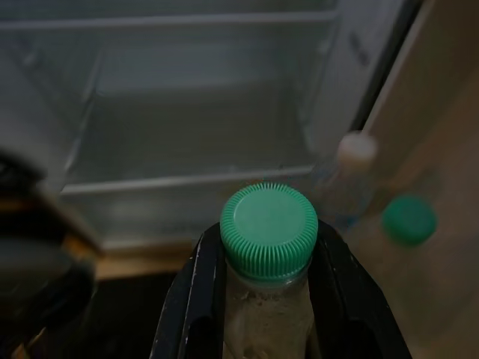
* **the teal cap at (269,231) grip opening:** 2.7 cm.
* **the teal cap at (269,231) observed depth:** 8.4 cm.
